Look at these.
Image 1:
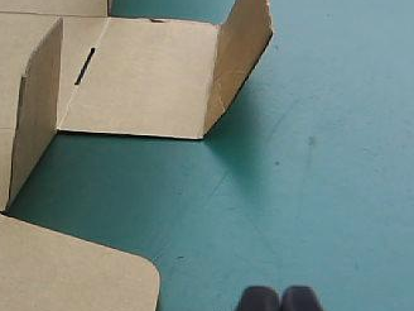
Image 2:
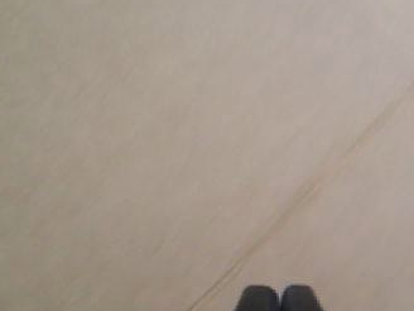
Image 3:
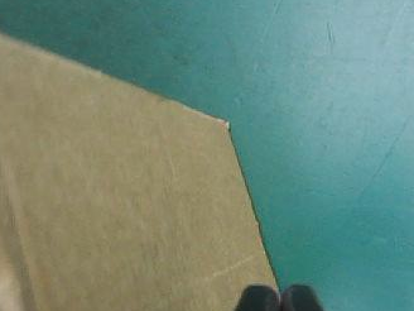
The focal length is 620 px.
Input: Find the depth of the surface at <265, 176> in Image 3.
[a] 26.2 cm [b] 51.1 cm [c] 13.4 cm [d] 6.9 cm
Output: a
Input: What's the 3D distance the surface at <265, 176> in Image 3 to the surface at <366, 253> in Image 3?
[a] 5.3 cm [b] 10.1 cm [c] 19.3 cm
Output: a
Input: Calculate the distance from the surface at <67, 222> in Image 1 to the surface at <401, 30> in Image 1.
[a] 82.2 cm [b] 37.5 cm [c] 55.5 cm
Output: b
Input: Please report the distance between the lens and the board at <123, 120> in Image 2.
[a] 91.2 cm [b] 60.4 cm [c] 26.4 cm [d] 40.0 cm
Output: c
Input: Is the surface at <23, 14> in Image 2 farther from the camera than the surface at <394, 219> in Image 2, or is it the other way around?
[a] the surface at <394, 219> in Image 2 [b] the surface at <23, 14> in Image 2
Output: b
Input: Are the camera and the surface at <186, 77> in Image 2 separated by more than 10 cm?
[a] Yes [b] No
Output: a
